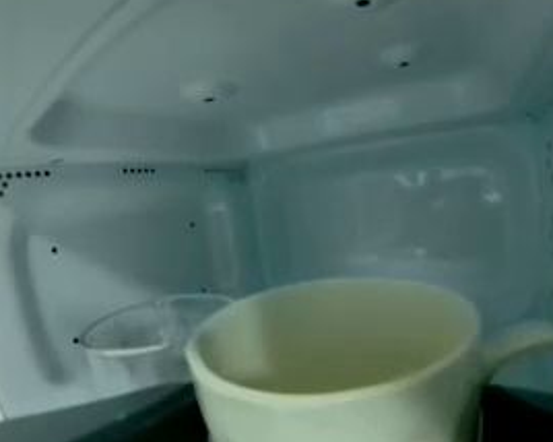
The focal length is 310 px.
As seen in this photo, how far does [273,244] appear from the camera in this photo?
35.4 cm

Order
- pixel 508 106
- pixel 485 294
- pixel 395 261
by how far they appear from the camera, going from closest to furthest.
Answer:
1. pixel 508 106
2. pixel 485 294
3. pixel 395 261

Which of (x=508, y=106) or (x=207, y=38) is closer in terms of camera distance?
(x=207, y=38)

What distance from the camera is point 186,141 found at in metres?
0.25

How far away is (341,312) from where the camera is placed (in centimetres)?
9.8

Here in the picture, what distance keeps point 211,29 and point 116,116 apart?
0.11 meters

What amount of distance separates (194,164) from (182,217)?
0.05 meters

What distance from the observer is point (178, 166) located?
29.7 cm

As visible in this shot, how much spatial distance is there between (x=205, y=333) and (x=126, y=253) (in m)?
0.19

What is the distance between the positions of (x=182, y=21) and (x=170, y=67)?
0.131 ft

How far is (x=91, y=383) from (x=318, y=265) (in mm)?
226

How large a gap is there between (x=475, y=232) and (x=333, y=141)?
0.475ft

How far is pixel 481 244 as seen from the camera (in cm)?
21.6

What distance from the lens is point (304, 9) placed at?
105mm

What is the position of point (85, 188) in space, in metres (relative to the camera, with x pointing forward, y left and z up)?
(0.222, 0.142, 0.024)

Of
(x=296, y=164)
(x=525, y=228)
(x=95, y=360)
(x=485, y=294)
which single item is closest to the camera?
(x=95, y=360)

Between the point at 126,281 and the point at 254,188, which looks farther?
the point at 254,188

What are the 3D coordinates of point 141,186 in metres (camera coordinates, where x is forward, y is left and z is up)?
(0.266, 0.117, 0.029)

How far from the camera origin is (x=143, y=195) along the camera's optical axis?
26.7 cm

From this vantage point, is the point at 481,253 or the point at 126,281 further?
the point at 126,281

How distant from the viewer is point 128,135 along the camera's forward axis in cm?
21.1

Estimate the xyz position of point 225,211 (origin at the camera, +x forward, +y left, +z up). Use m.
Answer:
(0.339, 0.055, 0.010)

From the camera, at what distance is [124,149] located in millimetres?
217
